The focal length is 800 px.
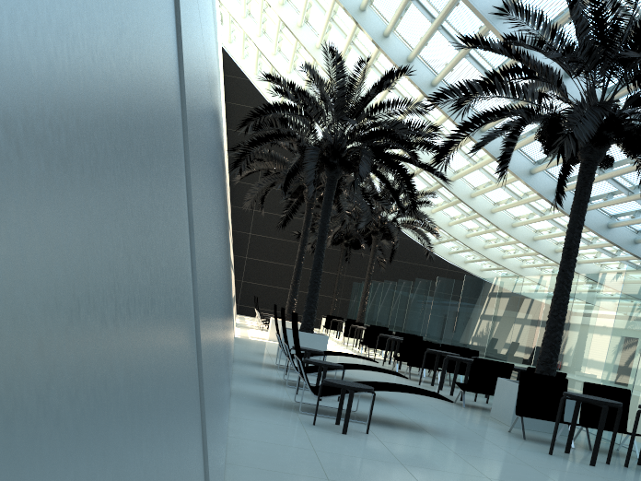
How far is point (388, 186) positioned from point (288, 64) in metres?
17.5

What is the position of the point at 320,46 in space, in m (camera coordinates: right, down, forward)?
(-0.01, -6.65, 30.29)

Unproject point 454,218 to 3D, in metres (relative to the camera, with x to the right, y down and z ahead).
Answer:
(5.94, -0.88, 36.86)

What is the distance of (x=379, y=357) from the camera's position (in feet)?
82.0

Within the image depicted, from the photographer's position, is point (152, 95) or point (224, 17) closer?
point (152, 95)

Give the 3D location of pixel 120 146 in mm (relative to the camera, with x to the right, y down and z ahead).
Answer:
(-352, -162, 1459)

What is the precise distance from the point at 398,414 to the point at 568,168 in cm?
586

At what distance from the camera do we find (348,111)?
17549 millimetres

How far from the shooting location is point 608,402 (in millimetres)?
9308

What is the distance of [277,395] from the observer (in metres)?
10.6

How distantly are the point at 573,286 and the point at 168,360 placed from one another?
1384 cm

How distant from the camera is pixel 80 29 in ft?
3.78

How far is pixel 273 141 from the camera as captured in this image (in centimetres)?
1861

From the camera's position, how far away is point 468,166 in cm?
2923

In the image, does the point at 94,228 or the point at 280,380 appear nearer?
the point at 94,228

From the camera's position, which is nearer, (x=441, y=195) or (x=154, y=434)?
(x=154, y=434)

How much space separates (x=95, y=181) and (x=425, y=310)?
25.3 m

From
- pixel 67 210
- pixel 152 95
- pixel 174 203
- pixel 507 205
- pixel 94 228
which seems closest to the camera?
pixel 67 210

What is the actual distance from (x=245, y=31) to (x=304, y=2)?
29.0 ft

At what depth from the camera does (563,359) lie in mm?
14739

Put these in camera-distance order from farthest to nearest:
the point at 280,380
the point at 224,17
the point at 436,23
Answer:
the point at 224,17, the point at 436,23, the point at 280,380

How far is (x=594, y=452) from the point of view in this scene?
9.21 m

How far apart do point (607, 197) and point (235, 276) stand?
2274 cm
